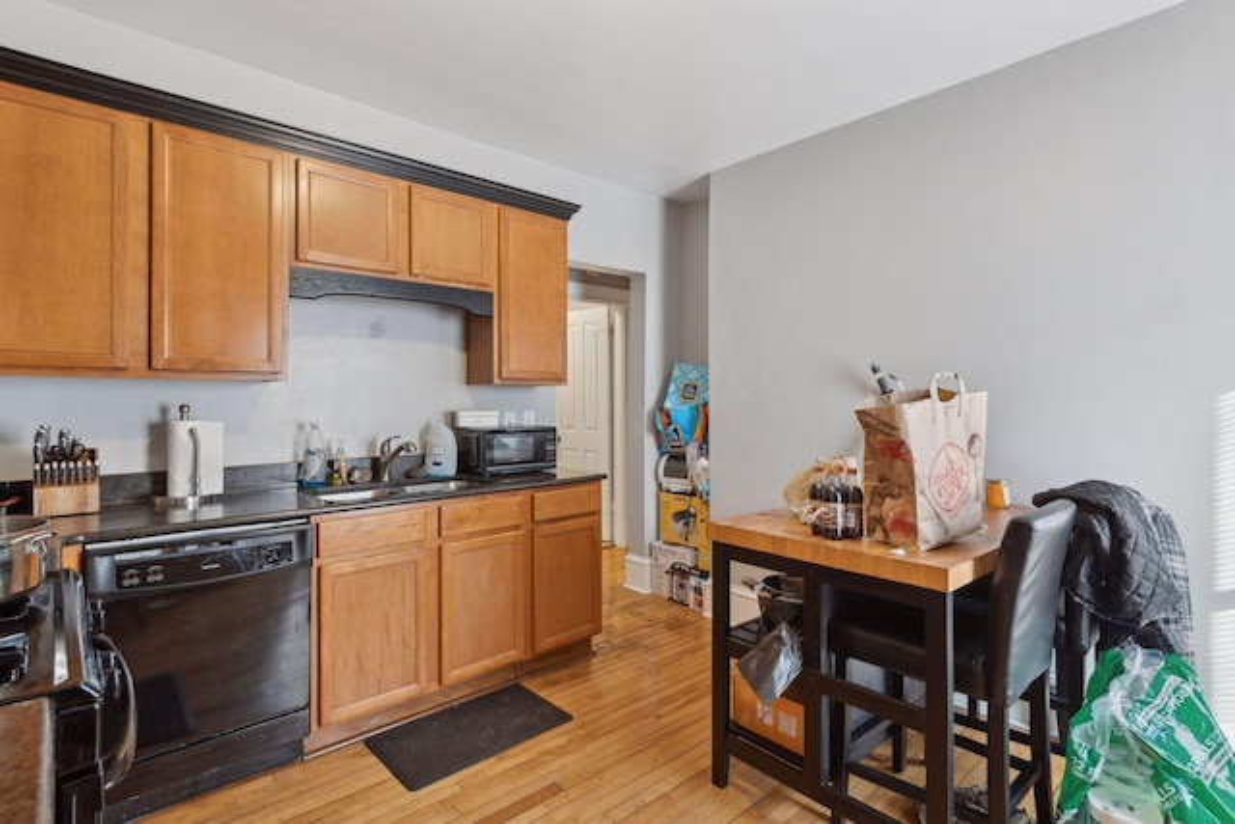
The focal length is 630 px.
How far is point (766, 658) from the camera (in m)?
1.906
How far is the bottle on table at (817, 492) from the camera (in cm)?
199.9
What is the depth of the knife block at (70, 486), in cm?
219.1
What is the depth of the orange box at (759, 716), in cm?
218.9
